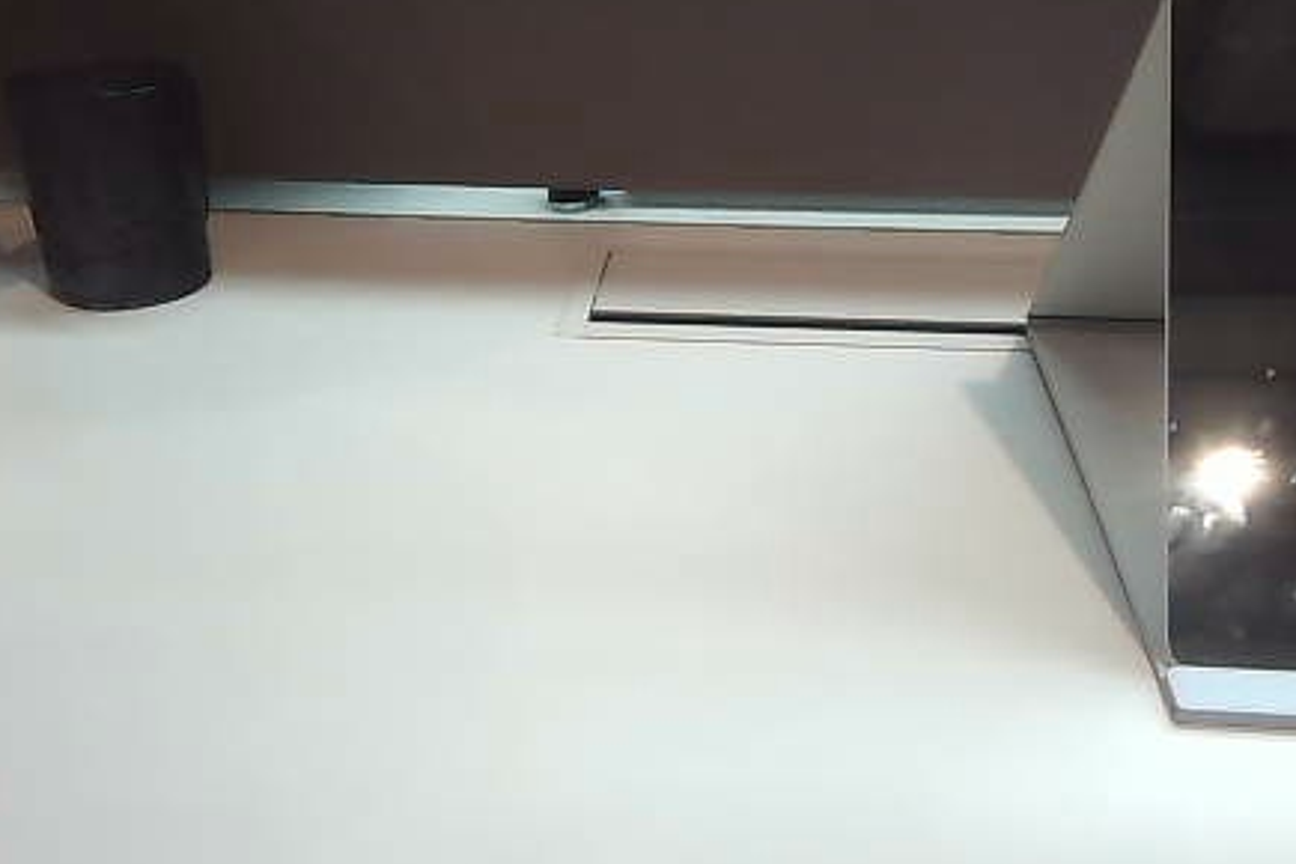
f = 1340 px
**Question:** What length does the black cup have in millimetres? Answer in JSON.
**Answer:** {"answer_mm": 111}

